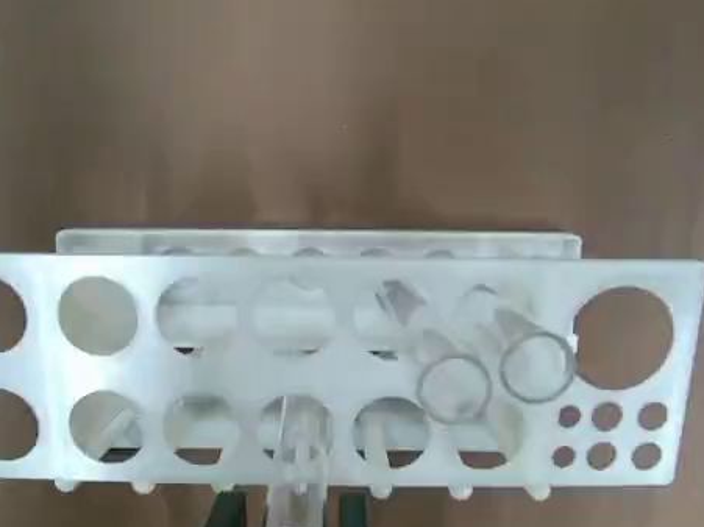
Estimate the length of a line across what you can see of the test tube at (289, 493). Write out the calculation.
Physical size ≈ 1.5 cm
Endpoints: (268, 493), (326, 493)
Size in the image = 326 - 268 = 58 px
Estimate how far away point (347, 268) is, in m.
0.17
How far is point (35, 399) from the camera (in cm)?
17.9
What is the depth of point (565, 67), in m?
0.24
